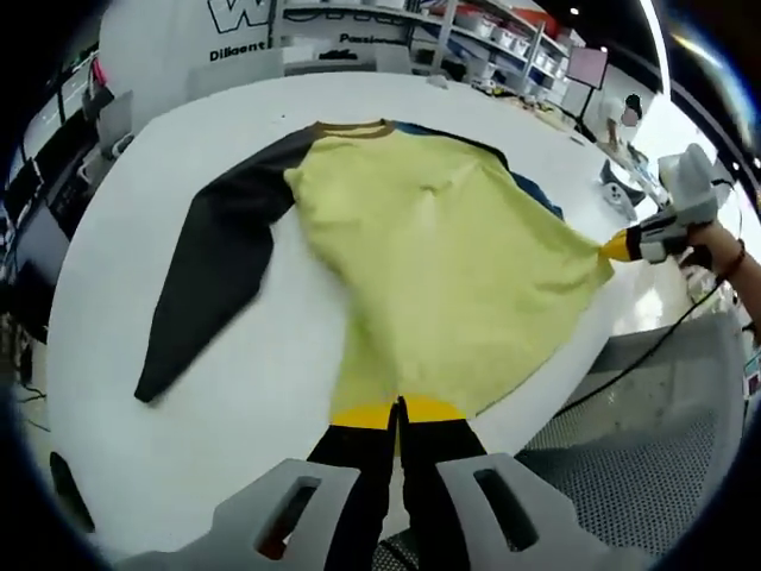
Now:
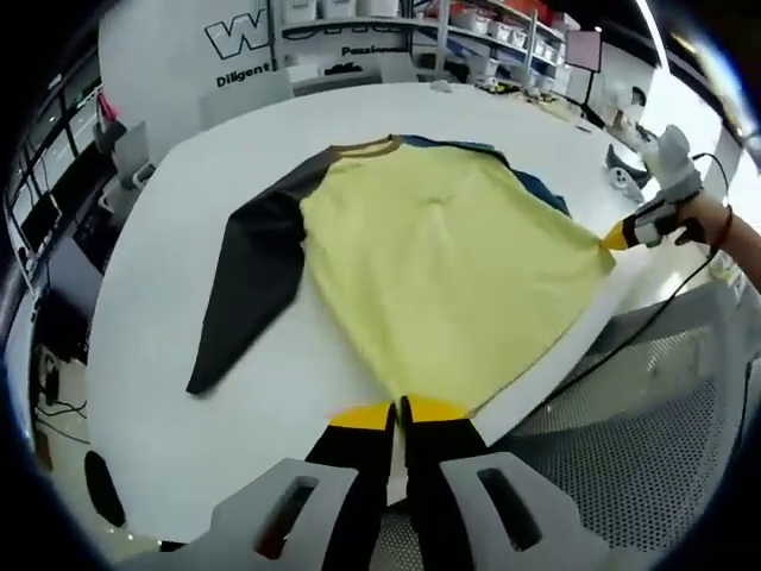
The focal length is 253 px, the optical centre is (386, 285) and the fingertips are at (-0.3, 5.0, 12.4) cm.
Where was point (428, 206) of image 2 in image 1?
[421, 194]
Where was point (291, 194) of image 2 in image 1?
[271, 167]
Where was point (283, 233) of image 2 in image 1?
[255, 211]
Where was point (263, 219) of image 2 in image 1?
[234, 194]
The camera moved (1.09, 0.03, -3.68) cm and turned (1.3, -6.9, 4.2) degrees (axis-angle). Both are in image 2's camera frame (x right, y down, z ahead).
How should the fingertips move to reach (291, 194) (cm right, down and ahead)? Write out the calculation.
In image 1: (271, 167)
Lens distortion: too large to triangulate
Depth ≈ 29.5 cm
Right of the camera ≈ -12.1 cm
Down from the camera ≈ -11.7 cm
From the fingertips = (right, down, depth) - fingertips = (-12.1, -11.7, 29.5) - (-0.3, 5.0, 12.4) = (-11.8, -16.7, 17.1) cm
If I closed now, would that point be between the fingertips? no
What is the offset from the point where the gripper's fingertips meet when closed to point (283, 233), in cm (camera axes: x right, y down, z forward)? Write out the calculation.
In image 1: (255, 211)
Lens distortion: too large to triangulate
Depth ≈ 26.5 cm
Right of the camera ≈ -11.6 cm
Down from the camera ≈ -5.8 cm
From the fingertips = (right, down, depth) - fingertips = (-11.6, -5.8, 26.5) - (-0.3, 5.0, 12.4) = (-11.3, -10.8, 14.1) cm
If I closed now, would that point be between the fingertips? no
